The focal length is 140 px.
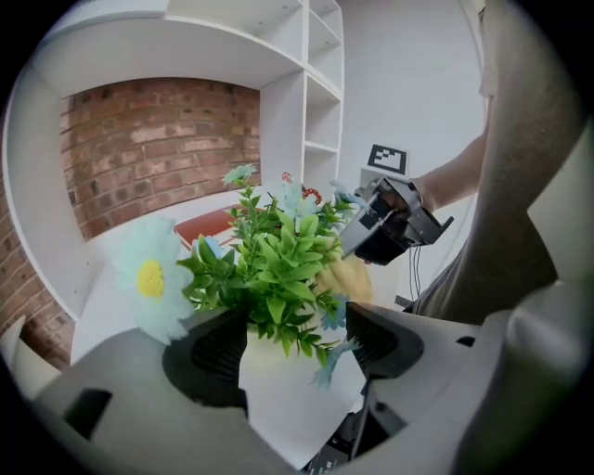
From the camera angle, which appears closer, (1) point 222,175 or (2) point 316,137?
(1) point 222,175

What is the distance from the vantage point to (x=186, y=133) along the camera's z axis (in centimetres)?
35.1

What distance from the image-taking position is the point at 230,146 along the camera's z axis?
0.503 metres

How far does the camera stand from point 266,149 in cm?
51.5

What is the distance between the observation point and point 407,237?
156mm

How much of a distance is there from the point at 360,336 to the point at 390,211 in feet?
0.499

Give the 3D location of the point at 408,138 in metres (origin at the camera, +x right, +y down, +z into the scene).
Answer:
(0.596, -0.525, 0.541)

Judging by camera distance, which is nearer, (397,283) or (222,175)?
(397,283)

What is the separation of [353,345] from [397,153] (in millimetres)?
227

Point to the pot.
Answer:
(264, 353)

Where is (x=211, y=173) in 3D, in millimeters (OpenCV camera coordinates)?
(-350, -254, 488)

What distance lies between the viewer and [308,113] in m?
0.580

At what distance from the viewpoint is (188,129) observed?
0.352 meters

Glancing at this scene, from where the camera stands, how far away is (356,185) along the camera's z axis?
78.9cm

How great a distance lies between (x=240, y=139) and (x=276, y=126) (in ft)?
0.627

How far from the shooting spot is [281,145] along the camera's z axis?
0.461 meters

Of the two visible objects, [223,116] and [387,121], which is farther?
[387,121]

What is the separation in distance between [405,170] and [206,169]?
62.0 cm
